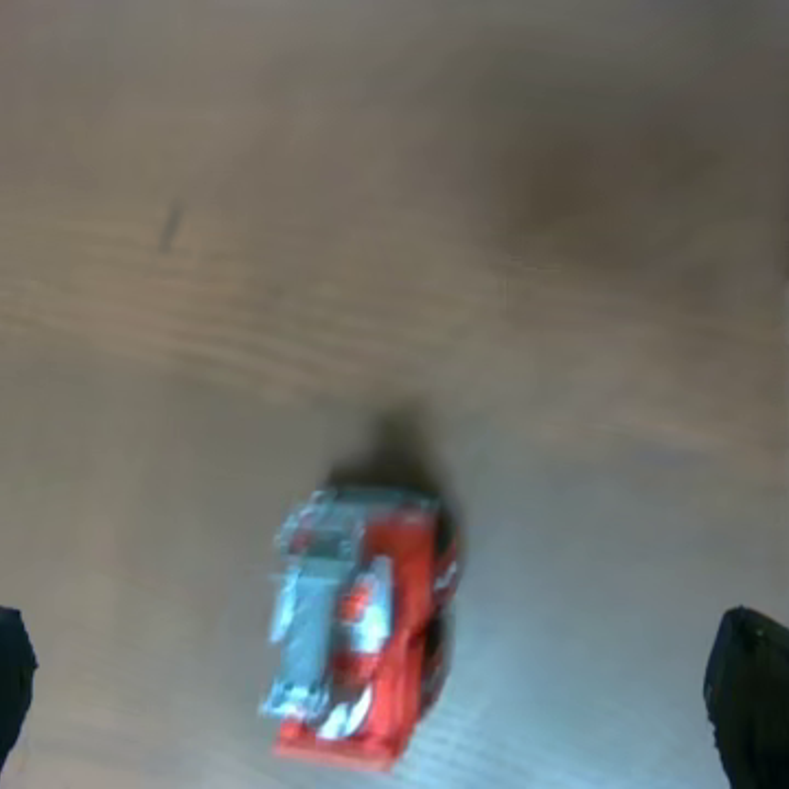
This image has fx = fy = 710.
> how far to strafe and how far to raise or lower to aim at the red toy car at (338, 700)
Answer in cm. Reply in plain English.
0.5 centimetres to the left and 12.8 centimetres down, then it's aligned.
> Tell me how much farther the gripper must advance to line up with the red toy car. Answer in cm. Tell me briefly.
Roughly 10.2 centimetres ahead of the tips.
